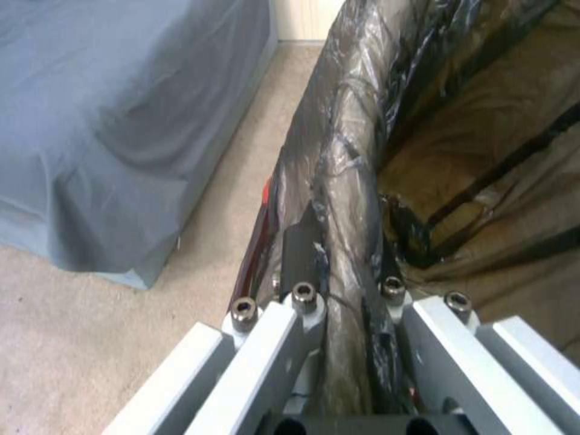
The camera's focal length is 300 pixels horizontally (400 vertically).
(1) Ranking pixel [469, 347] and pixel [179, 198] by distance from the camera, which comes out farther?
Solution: pixel [179, 198]
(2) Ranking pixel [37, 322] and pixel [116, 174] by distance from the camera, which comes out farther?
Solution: pixel [37, 322]
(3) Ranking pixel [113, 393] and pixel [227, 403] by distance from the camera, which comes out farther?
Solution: pixel [113, 393]
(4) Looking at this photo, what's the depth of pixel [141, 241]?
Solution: about 453 mm
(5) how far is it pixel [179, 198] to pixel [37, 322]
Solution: about 384 mm
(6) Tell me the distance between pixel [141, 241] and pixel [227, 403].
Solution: about 443 mm
